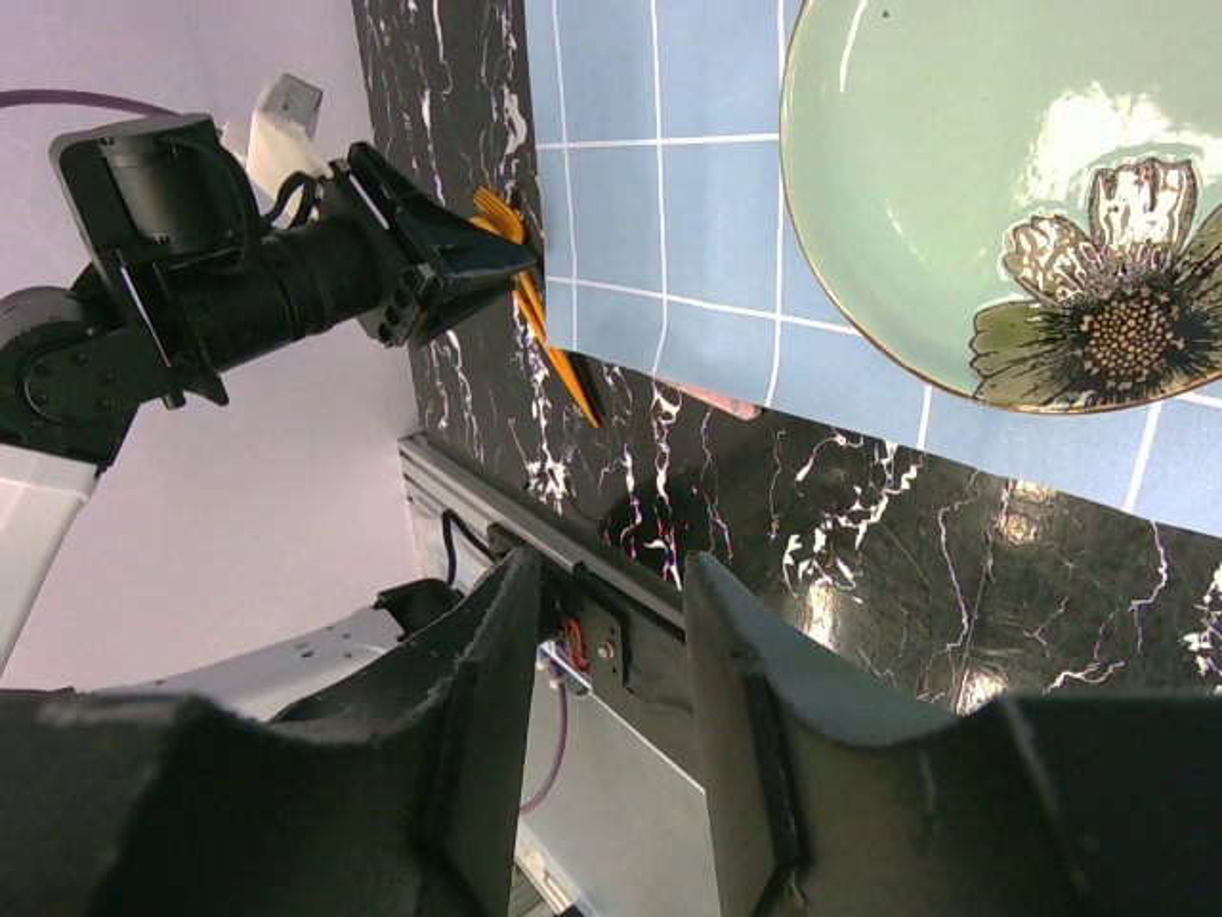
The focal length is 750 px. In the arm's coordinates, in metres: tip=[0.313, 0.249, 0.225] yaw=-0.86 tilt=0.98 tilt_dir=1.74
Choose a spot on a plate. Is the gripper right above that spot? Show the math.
Plate: pixel (1003, 163)
Going straight down, the gripper lands at: (1052, 375)
Error right in the image: about -0.035 m
Error up in the image: about 0.067 m
Image right, in the arm's axes = (cos(yaw), sin(yaw)) = (cos(-0.86), sin(-0.86)) = (0.652, -0.758)
Image up, in the arm's axes = (-sin(yaw), cos(yaw)) = (0.758, 0.652)
Move = error right * image right + error up * image up = -0.035 * (0.652, -0.758) + 0.067 * (0.758, 0.652) = (0.028, 0.070) m
New position = tip + move = (0.313, 0.249) + (0.028, 0.070) = (0.341, 0.319) m
Distance to move = sqrt(0.028^2 + 0.070^2) = 0.075 m
Lined up (within 0.02 m)? 0.075 >= 0.02, so no
